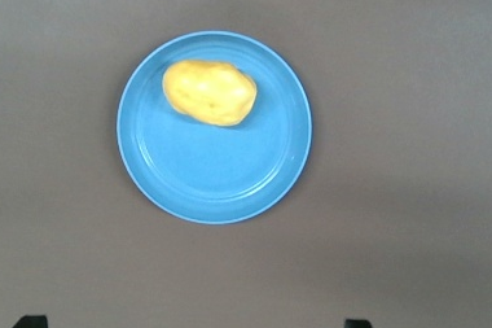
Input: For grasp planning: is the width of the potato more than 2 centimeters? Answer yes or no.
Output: Yes.
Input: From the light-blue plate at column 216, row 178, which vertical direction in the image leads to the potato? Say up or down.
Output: up
